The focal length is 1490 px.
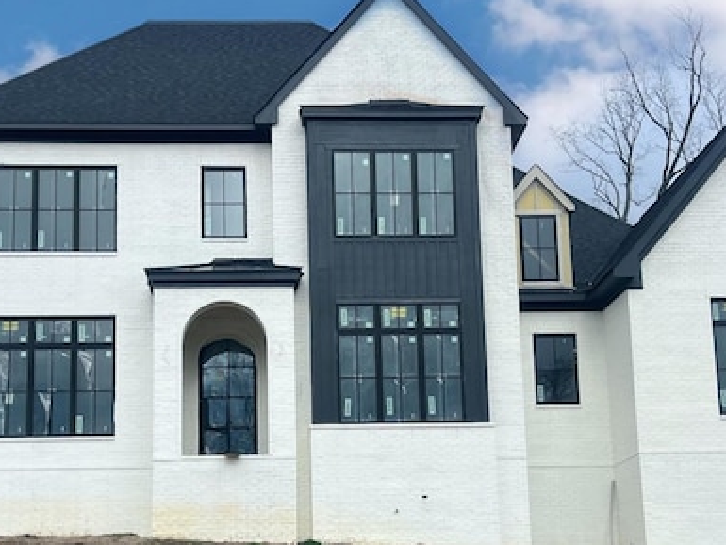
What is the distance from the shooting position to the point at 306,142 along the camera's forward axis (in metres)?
28.0

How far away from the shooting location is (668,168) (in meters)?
47.4

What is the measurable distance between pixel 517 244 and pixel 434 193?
277 centimetres

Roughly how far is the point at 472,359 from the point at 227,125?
6467 mm

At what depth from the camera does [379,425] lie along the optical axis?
26.8 metres

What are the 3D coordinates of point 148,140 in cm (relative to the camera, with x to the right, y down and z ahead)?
(-410, -252, 2846)

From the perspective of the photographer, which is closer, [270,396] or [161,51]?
[270,396]

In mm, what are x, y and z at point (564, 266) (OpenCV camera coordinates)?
(4028, -113, 29622)

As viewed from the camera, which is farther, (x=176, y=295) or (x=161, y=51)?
(x=161, y=51)

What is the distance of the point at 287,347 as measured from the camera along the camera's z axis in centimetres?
2680

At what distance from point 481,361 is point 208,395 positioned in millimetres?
5352

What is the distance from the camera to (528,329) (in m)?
29.0

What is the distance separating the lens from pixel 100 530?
87.9 ft

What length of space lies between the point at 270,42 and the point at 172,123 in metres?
5.40

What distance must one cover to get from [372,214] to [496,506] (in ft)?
19.1

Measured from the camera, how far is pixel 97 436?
2718cm

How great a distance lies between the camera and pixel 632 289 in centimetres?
2740

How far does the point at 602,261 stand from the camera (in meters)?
30.2

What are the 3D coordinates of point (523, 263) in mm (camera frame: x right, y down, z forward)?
(3210, -189, 29733)

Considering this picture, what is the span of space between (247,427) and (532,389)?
5527 millimetres
